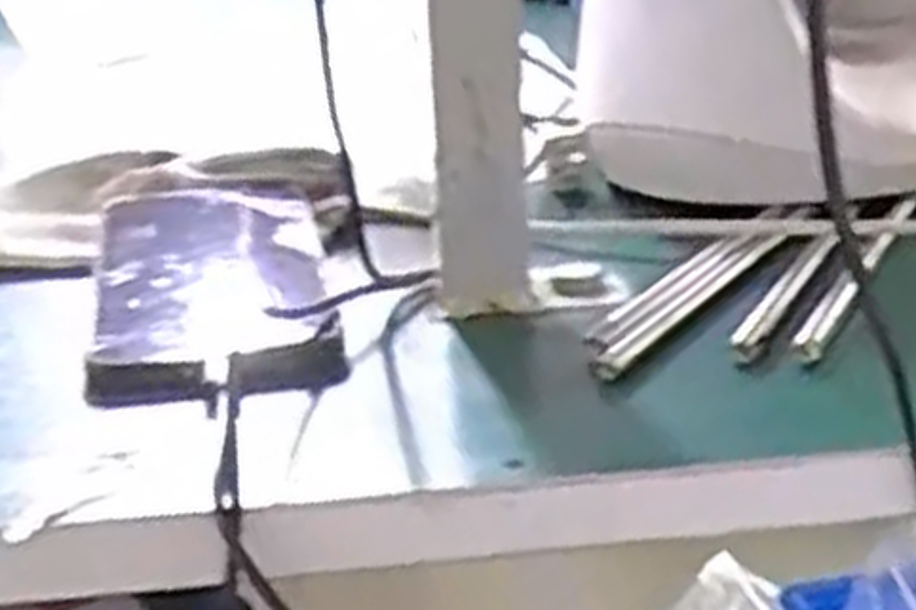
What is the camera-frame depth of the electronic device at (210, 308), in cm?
50.1
